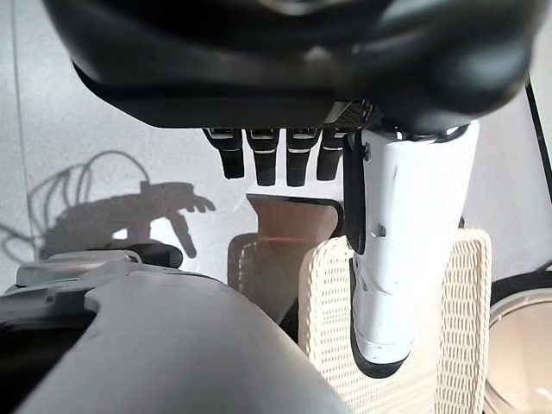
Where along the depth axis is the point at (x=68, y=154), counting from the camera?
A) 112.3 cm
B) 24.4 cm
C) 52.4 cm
C
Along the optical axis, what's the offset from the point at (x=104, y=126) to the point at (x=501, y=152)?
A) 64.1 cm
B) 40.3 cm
A
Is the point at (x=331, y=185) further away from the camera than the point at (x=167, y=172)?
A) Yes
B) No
A
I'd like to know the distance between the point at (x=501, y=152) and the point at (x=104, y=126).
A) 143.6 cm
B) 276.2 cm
A
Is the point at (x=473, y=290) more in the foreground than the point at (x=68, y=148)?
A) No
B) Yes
B
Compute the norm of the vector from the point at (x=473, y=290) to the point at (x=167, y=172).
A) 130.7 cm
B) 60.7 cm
B
